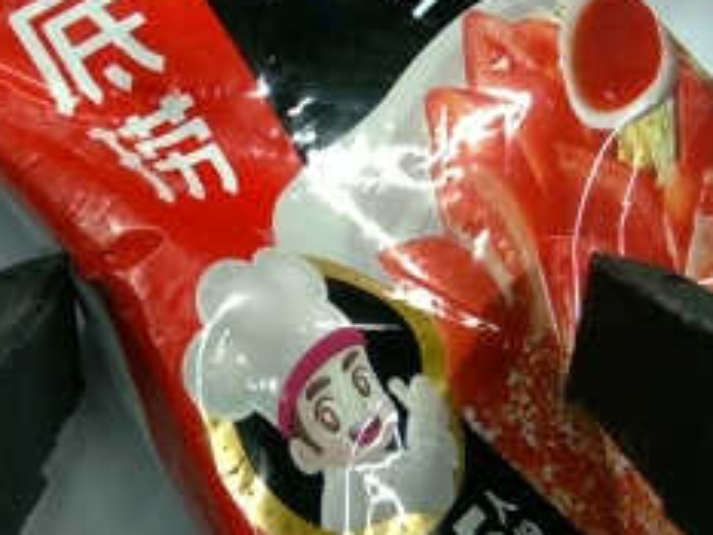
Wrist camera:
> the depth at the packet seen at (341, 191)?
It's 3.5 inches away.
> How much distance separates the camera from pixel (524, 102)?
The camera is 4.1 inches from pixel (524, 102).
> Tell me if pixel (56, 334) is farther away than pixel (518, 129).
No
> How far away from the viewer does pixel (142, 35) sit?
It's 3.3 inches away.
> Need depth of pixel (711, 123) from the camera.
4.8 inches or so.
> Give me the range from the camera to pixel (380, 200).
Depth: 3.6 inches.
